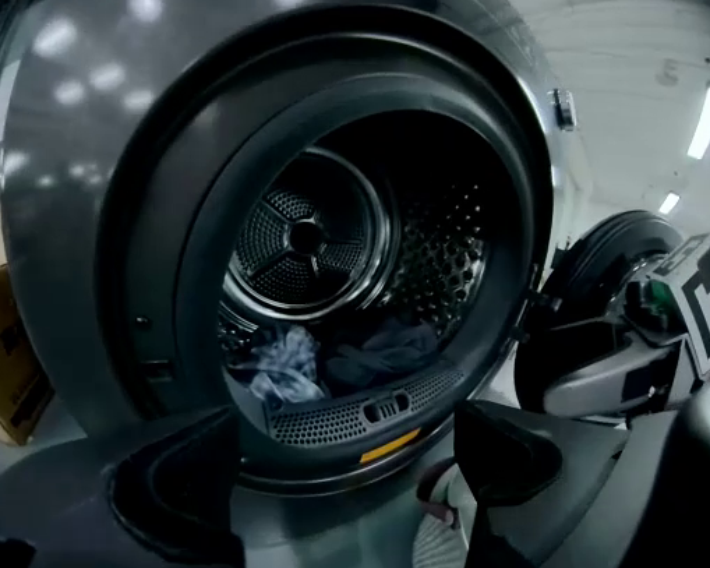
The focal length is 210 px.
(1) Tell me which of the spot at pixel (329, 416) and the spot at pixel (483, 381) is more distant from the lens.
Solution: spot at pixel (483, 381)
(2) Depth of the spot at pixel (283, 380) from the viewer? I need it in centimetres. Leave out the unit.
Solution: 26.3
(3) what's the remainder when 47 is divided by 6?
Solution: 5, since 6 × 7 = 42
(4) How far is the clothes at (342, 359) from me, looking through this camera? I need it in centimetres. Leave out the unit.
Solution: 33.0
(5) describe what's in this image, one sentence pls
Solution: A two-jawed gripper is in front of an open front-loading laundry machine with a few crumpled fabric items in its metal drum.
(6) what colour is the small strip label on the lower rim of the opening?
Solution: The strip label is yellow-orange.
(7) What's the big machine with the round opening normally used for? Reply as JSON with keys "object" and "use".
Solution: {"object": "front-loading laundry machine", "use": "doing laundry, such as washing or drying clothes"}
